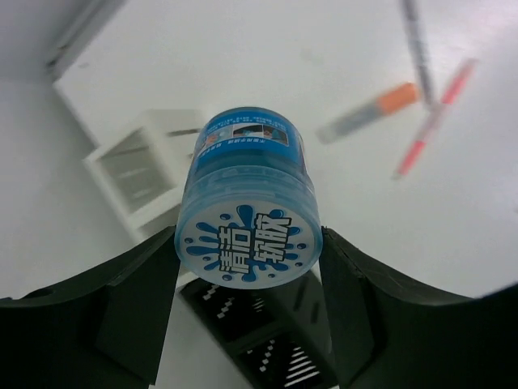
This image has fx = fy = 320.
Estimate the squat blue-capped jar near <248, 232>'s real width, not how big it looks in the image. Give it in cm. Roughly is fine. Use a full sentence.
The span of the squat blue-capped jar near <248, 232> from edge to edge is 6 cm.

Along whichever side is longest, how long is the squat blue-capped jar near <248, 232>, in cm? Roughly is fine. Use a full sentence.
The physical length of the squat blue-capped jar near <248, 232> comes to roughly 9 cm.

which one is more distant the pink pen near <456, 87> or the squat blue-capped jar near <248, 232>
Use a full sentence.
Given the pink pen near <456, 87> and the squat blue-capped jar near <248, 232>, the farther one from the lens is the pink pen.

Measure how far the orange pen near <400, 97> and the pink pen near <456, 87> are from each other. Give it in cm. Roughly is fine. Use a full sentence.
A string stretched from the orange pen near <400, 97> to the pink pen near <456, 87> would measure 6 cm.

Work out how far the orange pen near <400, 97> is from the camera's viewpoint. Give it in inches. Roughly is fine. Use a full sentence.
Relative to the camera, the orange pen near <400, 97> sits at a depth of 15 in.

